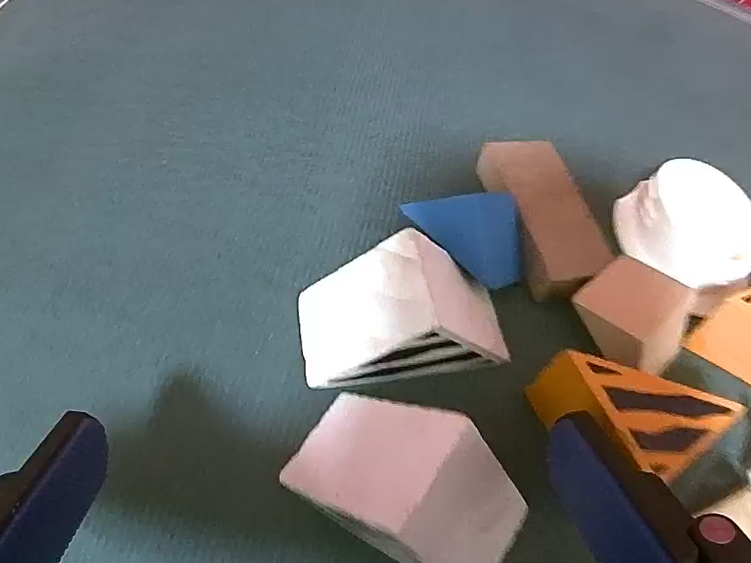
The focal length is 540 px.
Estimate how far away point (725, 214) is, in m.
0.158
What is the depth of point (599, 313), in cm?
13.9
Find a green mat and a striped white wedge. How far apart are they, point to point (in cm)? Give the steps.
Green mat: at (66, 214), depth ≈ 17.4 cm
Striped white wedge: at (398, 319), depth ≈ 12.9 cm
Gap across the image ≈ 11.4 cm
Depth gap = 17.4 - 12.9 = 4.5 cm
Distance = sqrt(gap across the image^2 + depth gap^2) = sqrt(11.4^2 + 4.5^2) = 12.3 cm
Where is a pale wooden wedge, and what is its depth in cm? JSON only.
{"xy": [407, 484], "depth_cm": 10.2}
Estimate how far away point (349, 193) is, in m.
0.185
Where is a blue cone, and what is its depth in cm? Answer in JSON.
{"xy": [472, 236], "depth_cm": 15.3}
